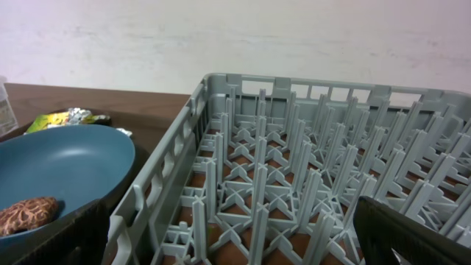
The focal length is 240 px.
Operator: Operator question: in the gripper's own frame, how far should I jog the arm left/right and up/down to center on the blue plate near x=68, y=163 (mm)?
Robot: 250 left and 120 down
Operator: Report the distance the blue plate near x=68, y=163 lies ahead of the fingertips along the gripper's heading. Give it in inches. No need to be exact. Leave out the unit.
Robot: 9
